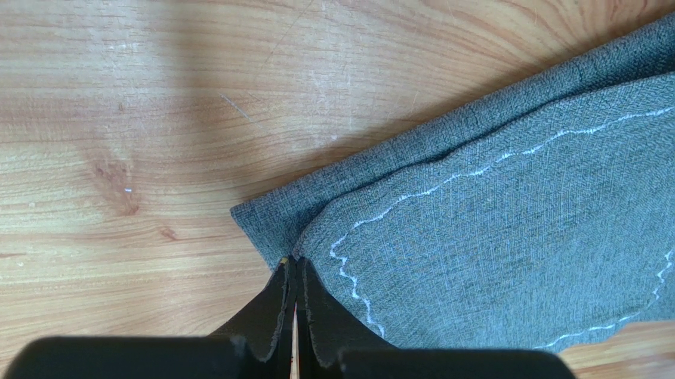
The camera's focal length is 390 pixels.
- end effector tip to the cloth @ (487, 240) distance (centimeters): 11.3
